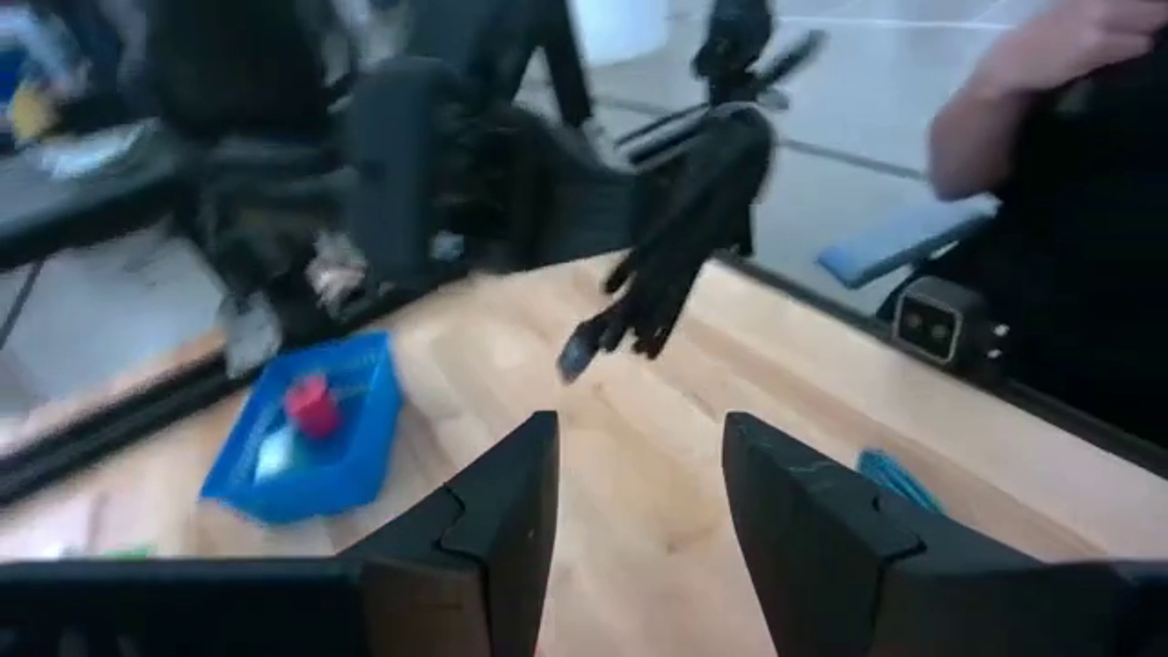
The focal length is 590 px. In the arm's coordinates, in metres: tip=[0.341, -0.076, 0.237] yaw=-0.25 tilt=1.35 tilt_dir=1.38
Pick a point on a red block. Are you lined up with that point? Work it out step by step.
Red block: pixel (314, 406)
Going straight down, the gripper lands: below the picture
Offset right in the picture ≈ -0.284 m
Offset up in the picture ≈ 0.283 m
Picture right, in the arm's axes = (cos(yaw), sin(yaw)) = (cos(-0.25), sin(-0.25)) = (0.969, -0.247)
Picture up, in the arm's axes = (-sin(yaw), cos(yaw)) = (0.247, 0.969)
Move = offset right × picture right + offset up × picture up = -0.284 × (0.969, -0.247) + 0.283 × (0.247, 0.969) = (-0.205, 0.344) m
New position = tip + move = (0.341, -0.076) + (-0.205, 0.344) = (0.136, 0.268) m
Length of the move = √((-0.205)² + 0.344²) = 0.400 m
Lined up (within 0.02 m)? 0.400 ≥ 0.02, so no
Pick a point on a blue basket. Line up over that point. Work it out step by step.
Blue basket: pixel (302, 448)
Going straight down, the gripper lands: below the picture
Offset right in the picture ≈ -0.294 m
Offset up in the picture ≈ 0.255 m
Picture right, in the arm's axes = (cos(yaw), sin(yaw)) = (cos(-0.25), sin(-0.25)) = (0.969, -0.247)
Picture up, in the arm's axes = (-sin(yaw), cos(yaw)) = (0.247, 0.969)
Move = offset right × picture right + offset up × picture up = -0.294 × (0.969, -0.247) + 0.255 × (0.247, 0.969) = (-0.222, 0.320) m
New position = tip + move = (0.341, -0.076) + (-0.222, 0.320) = (0.119, 0.244) m
Length of the move = √((-0.222)² + 0.320²) = 0.389 m
Lined up already (within 0.02 m)? 0.389 ≥ 0.02, so no
